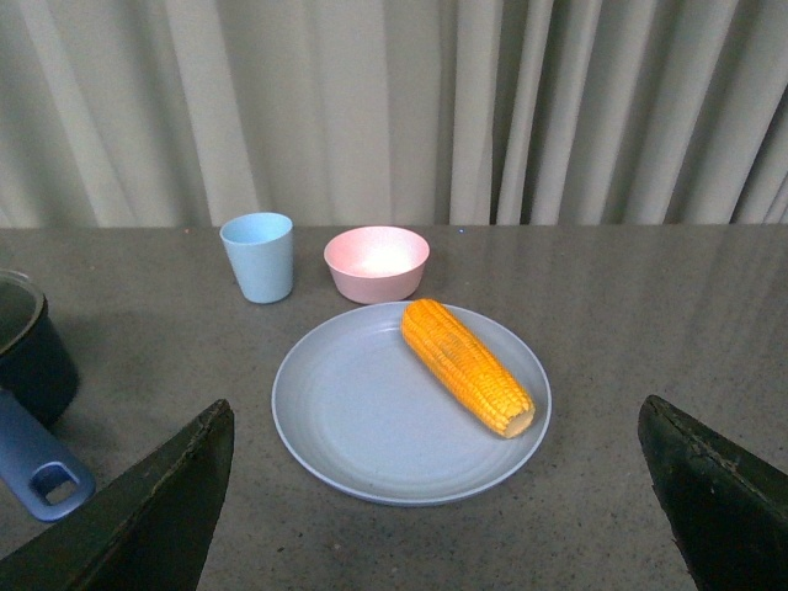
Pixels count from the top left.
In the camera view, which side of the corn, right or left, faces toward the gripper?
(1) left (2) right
(1)
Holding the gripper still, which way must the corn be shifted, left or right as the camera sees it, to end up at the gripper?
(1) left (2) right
(1)
